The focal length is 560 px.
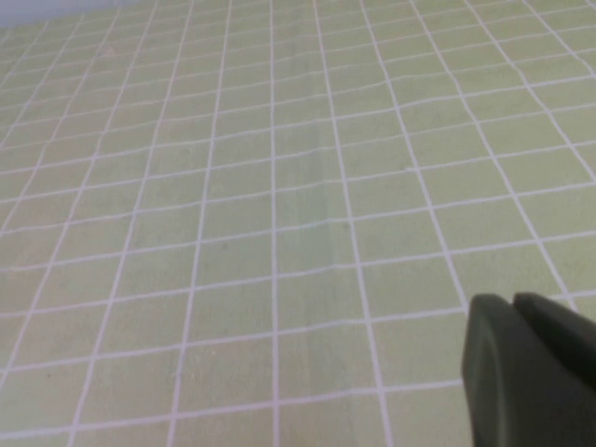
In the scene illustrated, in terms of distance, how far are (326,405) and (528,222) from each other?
15.9 centimetres

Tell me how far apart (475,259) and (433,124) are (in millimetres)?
139

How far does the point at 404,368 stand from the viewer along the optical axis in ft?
0.88

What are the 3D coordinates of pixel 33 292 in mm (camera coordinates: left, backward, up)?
(164, -356, -36)

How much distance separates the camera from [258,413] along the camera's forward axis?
0.27 metres

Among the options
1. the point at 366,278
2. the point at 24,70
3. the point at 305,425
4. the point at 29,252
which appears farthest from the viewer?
the point at 24,70

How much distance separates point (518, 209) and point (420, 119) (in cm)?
11.9

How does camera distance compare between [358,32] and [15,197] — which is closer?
[15,197]

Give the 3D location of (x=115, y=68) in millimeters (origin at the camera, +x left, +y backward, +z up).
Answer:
(188, -592, 174)

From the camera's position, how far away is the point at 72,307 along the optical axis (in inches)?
13.38

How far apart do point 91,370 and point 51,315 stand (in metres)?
0.06

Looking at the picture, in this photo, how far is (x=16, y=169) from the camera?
1.558ft

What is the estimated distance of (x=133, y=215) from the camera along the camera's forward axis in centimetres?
39.6

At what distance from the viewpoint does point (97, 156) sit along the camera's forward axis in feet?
1.52

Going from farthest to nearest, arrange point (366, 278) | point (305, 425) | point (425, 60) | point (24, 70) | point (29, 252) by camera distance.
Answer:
point (24, 70) > point (425, 60) > point (29, 252) > point (366, 278) > point (305, 425)

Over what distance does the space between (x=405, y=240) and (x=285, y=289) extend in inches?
3.00

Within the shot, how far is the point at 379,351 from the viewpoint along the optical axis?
278 millimetres

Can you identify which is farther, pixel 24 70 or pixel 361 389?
pixel 24 70

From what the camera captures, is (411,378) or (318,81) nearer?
(411,378)

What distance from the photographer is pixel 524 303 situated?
0.362 feet

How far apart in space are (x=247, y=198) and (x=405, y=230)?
0.11 meters

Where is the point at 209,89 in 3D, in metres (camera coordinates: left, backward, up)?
(0.079, -0.518, 0.133)

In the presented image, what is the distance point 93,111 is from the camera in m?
0.53
